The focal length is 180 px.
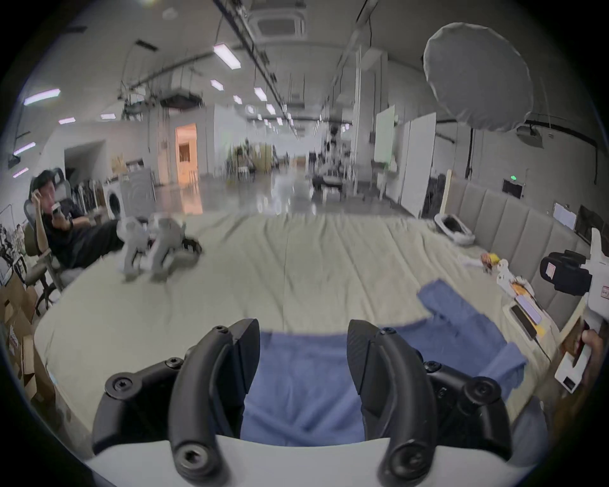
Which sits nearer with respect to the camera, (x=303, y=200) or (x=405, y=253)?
(x=405, y=253)

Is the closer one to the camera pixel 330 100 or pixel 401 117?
pixel 401 117

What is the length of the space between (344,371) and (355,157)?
571.2 cm

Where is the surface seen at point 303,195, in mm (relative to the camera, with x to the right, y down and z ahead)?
(-17, -1069, 3861)

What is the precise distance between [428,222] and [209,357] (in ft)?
4.32

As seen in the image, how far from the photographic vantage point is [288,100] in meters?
5.60

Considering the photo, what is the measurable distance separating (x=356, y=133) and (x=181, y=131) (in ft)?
21.10

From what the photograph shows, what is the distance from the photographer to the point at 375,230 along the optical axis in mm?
847

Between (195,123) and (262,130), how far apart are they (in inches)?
104.51

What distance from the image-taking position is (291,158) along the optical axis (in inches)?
248.70

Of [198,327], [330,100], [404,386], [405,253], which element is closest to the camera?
[404,386]

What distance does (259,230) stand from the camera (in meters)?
0.78

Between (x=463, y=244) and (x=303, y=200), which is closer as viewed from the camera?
(x=463, y=244)

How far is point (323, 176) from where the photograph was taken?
395.2 centimetres

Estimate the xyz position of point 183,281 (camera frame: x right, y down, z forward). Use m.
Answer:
(-0.355, 0.109, 0.445)

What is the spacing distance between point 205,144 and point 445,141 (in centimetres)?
946.3

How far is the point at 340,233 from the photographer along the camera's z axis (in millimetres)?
796

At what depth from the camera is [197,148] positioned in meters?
5.38

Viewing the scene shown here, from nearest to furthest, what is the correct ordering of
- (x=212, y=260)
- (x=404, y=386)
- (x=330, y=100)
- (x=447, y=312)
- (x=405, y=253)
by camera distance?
1. (x=404, y=386)
2. (x=447, y=312)
3. (x=212, y=260)
4. (x=405, y=253)
5. (x=330, y=100)

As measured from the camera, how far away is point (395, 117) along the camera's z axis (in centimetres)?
318.4

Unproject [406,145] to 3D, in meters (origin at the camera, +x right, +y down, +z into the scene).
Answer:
(2.023, -1.975, 2.858)

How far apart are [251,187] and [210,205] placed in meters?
1.57

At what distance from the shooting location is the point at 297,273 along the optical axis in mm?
522
